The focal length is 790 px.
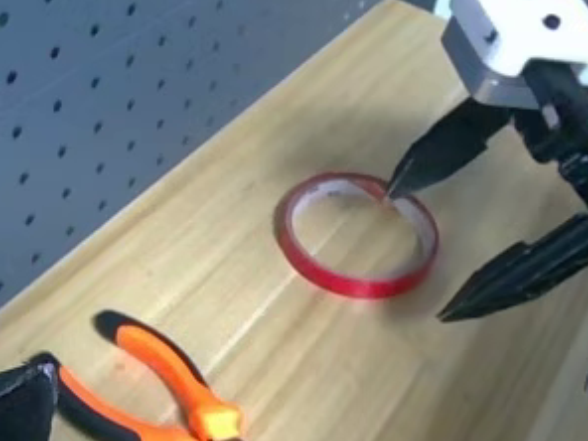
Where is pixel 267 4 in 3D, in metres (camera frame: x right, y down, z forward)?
(-0.016, -0.121, 0.459)

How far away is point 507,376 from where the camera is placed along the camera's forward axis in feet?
1.196

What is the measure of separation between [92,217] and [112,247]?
0.059 ft

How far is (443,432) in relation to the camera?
1.106 feet

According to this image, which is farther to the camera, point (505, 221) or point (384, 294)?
point (505, 221)

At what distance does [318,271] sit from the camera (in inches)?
15.28

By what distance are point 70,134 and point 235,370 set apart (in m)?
0.128

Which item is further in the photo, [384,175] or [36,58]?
[384,175]

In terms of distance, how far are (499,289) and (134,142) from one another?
0.192m

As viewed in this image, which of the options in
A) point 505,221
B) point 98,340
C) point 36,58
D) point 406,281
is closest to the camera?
point 36,58

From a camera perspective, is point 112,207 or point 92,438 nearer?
point 92,438

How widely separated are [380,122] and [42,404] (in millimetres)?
422

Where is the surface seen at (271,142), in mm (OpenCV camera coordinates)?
(-14, -46, 472)

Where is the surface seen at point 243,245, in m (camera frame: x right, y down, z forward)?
(-0.027, 0.013, 0.406)

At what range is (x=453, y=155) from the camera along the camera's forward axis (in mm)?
412

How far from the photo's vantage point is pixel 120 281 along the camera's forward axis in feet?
1.236

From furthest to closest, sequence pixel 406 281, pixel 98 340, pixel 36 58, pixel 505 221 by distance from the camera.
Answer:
1. pixel 505 221
2. pixel 406 281
3. pixel 98 340
4. pixel 36 58

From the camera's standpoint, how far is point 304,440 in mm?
324

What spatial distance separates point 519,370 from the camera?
0.369m

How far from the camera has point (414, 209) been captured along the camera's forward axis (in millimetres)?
437

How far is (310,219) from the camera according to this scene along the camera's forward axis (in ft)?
1.401

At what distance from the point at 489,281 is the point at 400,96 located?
0.218 m

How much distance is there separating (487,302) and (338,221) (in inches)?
4.50
